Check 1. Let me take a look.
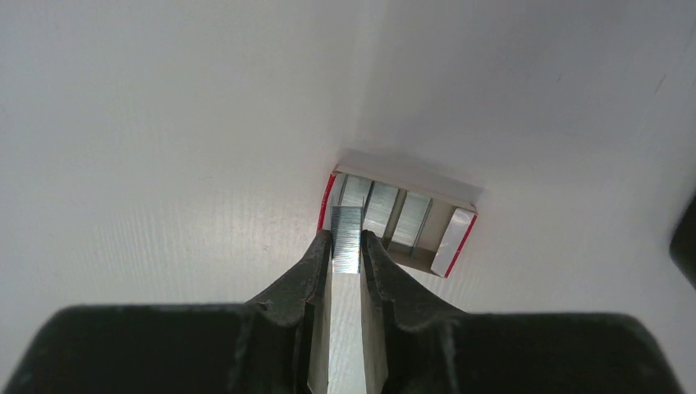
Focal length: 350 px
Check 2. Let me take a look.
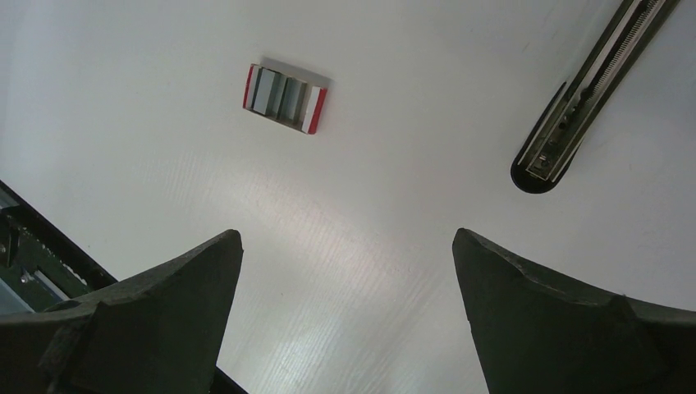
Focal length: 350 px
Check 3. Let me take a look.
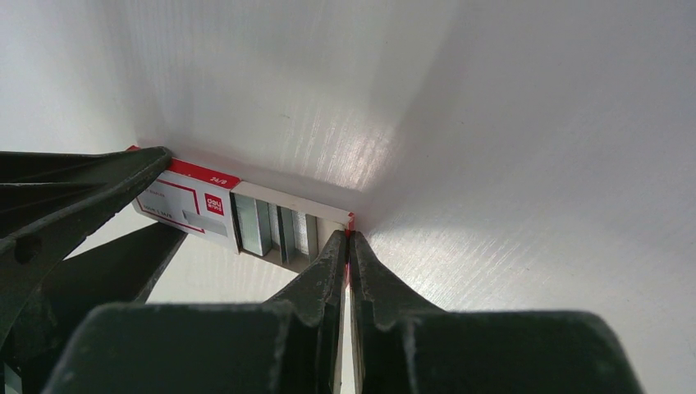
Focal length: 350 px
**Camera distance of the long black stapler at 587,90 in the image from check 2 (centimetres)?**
Approximately 19.1 centimeters.

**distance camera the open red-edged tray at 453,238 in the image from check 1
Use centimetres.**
Approximately 16.9 centimeters.

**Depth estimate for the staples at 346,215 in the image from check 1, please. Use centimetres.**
Approximately 13.6 centimeters.

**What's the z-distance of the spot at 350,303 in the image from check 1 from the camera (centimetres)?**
Approximately 20.1 centimeters.

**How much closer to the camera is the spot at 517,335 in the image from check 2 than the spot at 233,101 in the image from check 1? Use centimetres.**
7.2 centimeters.

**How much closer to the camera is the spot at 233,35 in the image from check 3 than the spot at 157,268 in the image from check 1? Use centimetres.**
9.7 centimeters.

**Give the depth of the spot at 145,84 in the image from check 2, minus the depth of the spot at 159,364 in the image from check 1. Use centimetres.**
31.5 centimeters.

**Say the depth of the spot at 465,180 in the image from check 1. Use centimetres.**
Approximately 16.0 centimeters.

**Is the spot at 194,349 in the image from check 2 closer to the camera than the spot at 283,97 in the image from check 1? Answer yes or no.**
Yes.

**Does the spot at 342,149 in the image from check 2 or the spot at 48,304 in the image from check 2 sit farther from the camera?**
The spot at 48,304 in the image from check 2.

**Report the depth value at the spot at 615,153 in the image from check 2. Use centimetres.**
Approximately 21.3 centimeters.

